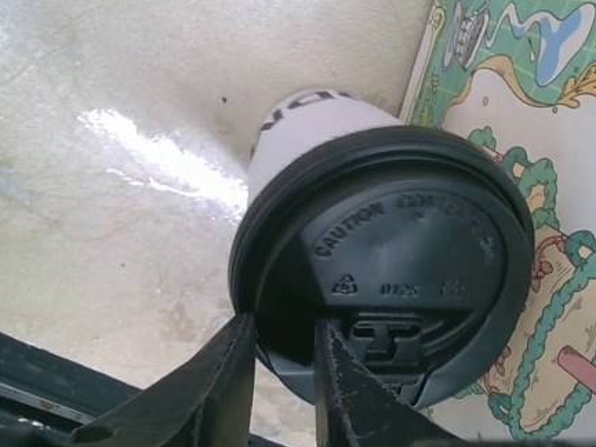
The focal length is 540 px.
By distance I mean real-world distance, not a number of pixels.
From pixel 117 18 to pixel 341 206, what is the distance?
13.4cm

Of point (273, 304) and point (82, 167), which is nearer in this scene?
point (273, 304)

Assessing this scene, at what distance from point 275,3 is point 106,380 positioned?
0.204 meters

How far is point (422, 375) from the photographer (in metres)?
0.159

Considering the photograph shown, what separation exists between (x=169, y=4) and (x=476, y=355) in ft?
0.562

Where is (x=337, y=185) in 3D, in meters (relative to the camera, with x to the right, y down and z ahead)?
(0.010, -0.009, 0.135)

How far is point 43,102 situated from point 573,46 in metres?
0.193

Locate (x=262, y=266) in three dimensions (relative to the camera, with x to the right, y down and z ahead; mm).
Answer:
(-9, 12, 142)

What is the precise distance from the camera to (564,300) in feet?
0.486

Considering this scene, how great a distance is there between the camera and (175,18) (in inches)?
8.49

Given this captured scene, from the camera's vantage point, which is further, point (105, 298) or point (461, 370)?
point (105, 298)

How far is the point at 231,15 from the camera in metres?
0.219

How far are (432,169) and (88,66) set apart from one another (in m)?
0.150

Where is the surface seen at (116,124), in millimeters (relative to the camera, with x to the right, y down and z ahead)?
(-76, -41, 228)

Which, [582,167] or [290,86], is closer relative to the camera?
[582,167]

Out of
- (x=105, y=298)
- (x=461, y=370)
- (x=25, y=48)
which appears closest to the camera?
(x=461, y=370)

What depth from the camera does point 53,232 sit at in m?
0.241

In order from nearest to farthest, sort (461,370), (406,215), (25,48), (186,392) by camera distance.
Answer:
(186,392) → (406,215) → (461,370) → (25,48)

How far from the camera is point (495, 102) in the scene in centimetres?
18.5

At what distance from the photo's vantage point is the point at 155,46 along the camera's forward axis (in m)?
0.218

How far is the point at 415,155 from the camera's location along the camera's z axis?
0.445 ft

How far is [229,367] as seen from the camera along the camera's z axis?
11.1 cm

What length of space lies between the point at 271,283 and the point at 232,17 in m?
0.127
